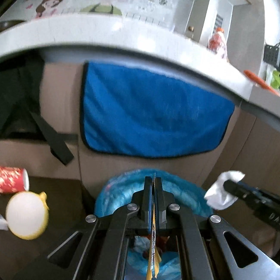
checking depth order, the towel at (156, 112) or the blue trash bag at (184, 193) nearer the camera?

The towel

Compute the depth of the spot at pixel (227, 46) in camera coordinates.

51.5 cm

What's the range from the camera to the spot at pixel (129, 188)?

28.8 cm

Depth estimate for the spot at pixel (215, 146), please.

33.8 cm

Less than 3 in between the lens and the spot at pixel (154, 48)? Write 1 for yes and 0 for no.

0

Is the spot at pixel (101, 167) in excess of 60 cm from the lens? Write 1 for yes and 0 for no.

0

